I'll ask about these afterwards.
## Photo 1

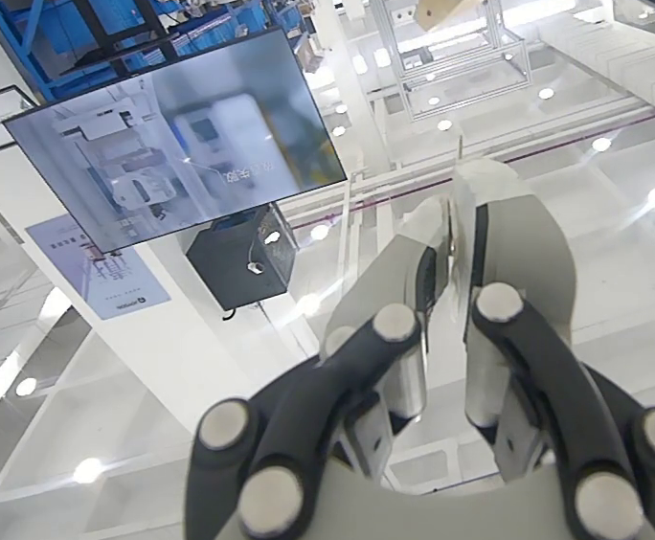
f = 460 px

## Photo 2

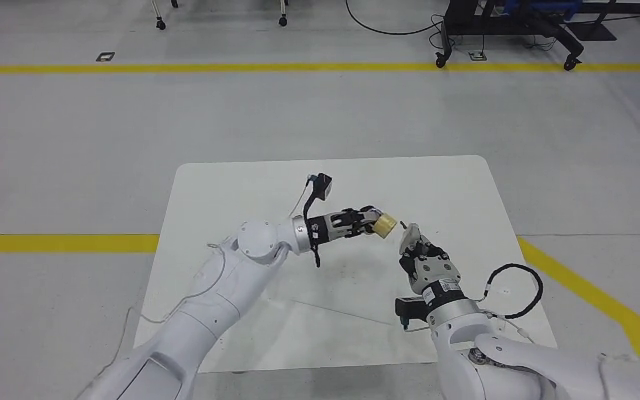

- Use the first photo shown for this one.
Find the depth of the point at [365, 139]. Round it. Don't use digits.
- Five hundred fifty-seven centimetres
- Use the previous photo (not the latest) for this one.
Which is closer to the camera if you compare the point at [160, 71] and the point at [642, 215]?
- The point at [160, 71]
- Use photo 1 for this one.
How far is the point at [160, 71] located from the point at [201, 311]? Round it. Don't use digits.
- One hundred sixty-six centimetres
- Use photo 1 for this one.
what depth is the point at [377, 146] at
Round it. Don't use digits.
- Five hundred sixty-two centimetres
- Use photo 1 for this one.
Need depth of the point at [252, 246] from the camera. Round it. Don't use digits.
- Two hundred eighty-seven centimetres
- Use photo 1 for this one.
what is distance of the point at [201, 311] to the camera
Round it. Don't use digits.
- Three hundred twenty-one centimetres
